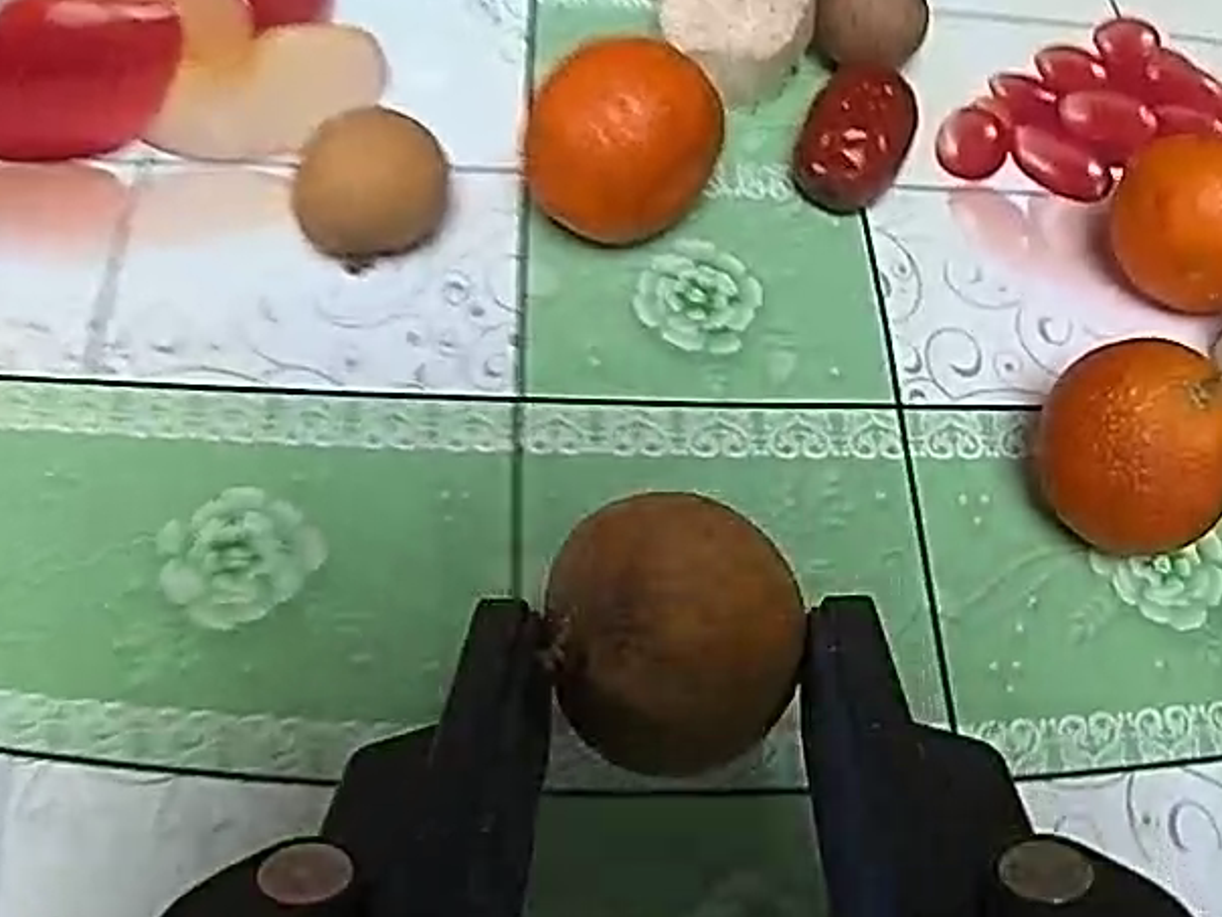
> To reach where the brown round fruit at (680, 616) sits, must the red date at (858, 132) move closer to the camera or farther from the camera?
Closer
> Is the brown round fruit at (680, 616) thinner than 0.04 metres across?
Yes
